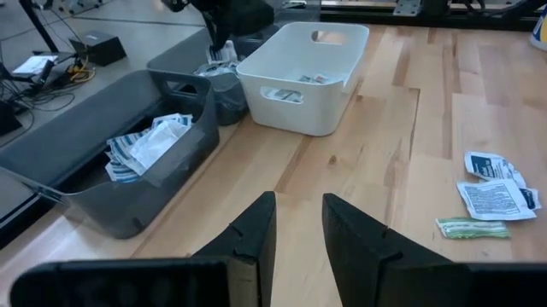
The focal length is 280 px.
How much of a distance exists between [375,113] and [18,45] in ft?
13.054

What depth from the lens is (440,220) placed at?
0.262 metres

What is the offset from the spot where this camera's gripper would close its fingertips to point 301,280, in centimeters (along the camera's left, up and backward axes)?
(-1.2, -8.9, -13.0)

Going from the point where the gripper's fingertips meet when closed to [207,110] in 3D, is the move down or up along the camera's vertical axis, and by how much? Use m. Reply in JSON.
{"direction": "up", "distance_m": 0.073}

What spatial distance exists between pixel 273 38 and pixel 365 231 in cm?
40.8

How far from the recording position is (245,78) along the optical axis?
341 millimetres

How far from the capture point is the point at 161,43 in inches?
100.00

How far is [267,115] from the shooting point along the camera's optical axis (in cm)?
37.3

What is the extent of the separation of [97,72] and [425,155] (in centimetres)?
275.0

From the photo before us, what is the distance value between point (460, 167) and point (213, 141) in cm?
29.2

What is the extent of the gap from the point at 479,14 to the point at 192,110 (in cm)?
59.8

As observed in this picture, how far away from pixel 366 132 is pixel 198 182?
0.727 ft

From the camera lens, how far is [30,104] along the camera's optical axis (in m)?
2.118

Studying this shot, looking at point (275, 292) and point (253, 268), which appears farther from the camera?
point (275, 292)

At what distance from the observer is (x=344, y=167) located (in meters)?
0.323

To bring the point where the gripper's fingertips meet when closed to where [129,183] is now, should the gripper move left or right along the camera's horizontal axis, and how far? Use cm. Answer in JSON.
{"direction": "left", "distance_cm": 14.3}

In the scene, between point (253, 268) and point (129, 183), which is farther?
point (129, 183)

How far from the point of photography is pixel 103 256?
27.4 centimetres

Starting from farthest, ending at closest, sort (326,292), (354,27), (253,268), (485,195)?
(354,27) > (485,195) > (326,292) > (253,268)

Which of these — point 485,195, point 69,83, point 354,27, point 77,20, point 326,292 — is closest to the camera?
point 326,292

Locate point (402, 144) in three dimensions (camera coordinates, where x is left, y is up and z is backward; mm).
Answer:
(-155, 14, -340)

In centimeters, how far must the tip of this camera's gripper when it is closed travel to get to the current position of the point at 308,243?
16.6

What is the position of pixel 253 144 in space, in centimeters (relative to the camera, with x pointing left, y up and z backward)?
(3.0, 1.5, -36.7)

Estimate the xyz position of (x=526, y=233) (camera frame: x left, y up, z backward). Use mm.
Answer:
(-223, -69, -245)

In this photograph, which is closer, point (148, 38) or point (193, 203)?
point (193, 203)

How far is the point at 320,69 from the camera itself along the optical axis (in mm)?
481

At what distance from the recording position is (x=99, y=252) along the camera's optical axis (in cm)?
27.8
